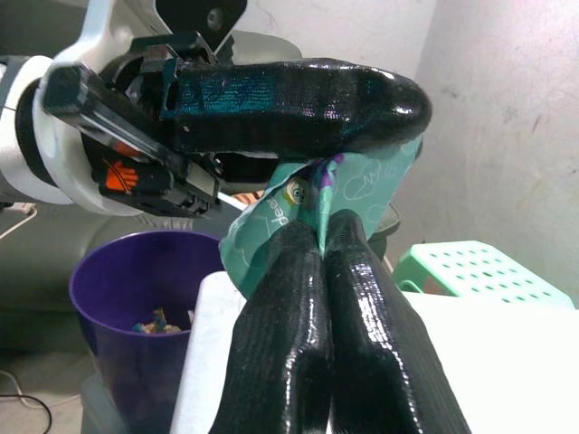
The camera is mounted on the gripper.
distance to the surface at [481, 267] minus distance to the surface at [80, 141]: 0.650 meters
the surface at [521, 209] distance to camera: 0.958 meters
sensor-to-surface at [536, 127] distance: 0.944 meters
the surface at [538, 189] observed depth: 0.915 meters
